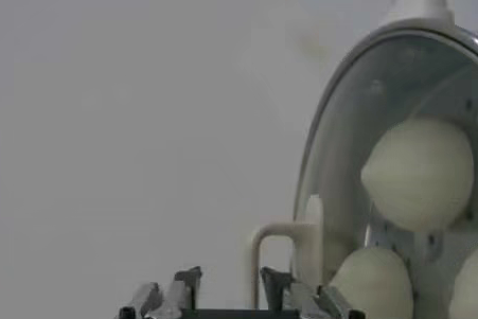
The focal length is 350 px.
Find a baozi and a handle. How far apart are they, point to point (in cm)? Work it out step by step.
Baozi: at (420, 173), depth ≈ 22.2 cm
Handle: at (280, 254), depth ≈ 52.4 cm
Gap across the image ≈ 11.3 cm
Depth gap = 52.4 - 22.2 = 30.2 cm
Straight-line distance = sqrt(gap across the image^2 + depth gap^2) = sqrt(11.3^2 + 30.2^2) = 32.2 cm
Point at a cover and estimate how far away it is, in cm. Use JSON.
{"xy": [344, 143], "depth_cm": 27.8}
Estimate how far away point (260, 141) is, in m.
0.529
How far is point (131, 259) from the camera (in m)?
0.508
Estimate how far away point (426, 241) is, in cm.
24.6
